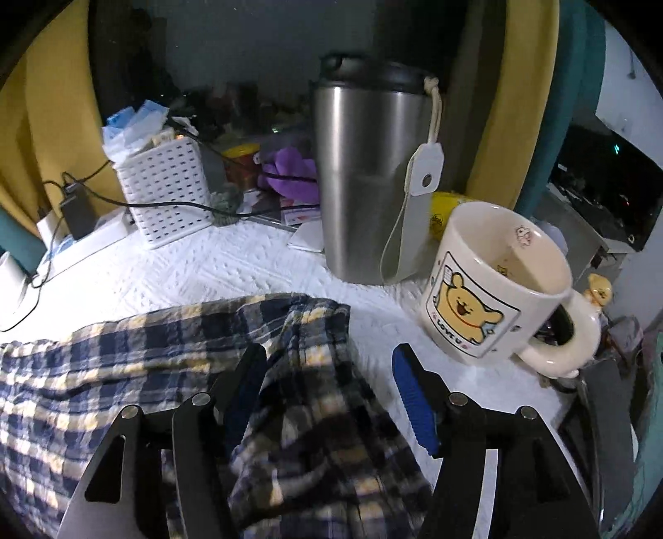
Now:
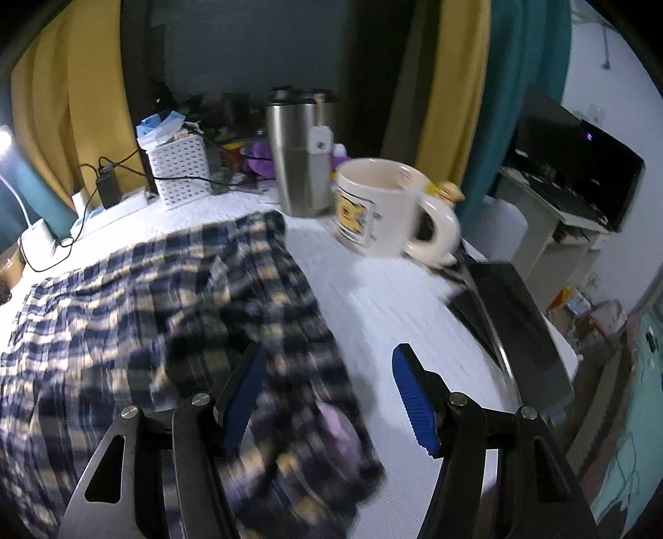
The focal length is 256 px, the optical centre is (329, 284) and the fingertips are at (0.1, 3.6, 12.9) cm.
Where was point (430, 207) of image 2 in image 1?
[577, 312]
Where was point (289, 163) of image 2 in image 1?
[350, 196]
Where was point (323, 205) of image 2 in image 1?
[410, 273]
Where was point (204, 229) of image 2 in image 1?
[204, 315]
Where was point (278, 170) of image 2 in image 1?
[329, 205]
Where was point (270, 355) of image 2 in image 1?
out of view
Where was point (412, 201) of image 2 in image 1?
[558, 303]
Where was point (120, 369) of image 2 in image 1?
out of view
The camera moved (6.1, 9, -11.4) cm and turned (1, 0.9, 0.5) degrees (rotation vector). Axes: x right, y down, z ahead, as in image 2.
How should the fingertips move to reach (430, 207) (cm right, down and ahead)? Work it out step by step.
Match in image 1: (577, 312)
Lens distortion: too large to triangulate
Depth ~ 21.8 cm
Right of the camera ~ 9.4 cm
Down from the camera ~ -7.2 cm
From the fingertips = (right, down, depth) - fingertips = (9.4, -7.2, 21.8) - (0.1, 3.6, 12.9) = (9.3, -10.8, 8.9) cm
Between the fingers? no
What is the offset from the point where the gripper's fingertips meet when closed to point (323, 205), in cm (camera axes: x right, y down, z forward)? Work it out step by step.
Match in image 1: (410, 273)
Lens distortion: small
Without the rotation = (410, 273) rotated by (-1, -0.9, -0.5) degrees = (405, 277)
Disparity in x = 405 - 323 = 82 px
Pixels from centre = 405 - 329 = 76 px
Depth = (focal length * move right - pixels from centre * move ahead) / disparity = (256 * 6.1 - 76 * (-11.4)) / 82 = (1561.6 - (-866.4)) / 82 = 2428 / 82 = 29.6 cm
Right of the camera ~ -0.8 cm
Down from the camera ~ -9.5 cm
From the fingertips = (right, down, depth) - fingertips = (-0.8, -9.5, 29.6) - (0.1, 3.6, 12.9) = (-0.9, -13.1, 16.7) cm
Between the fingers? no
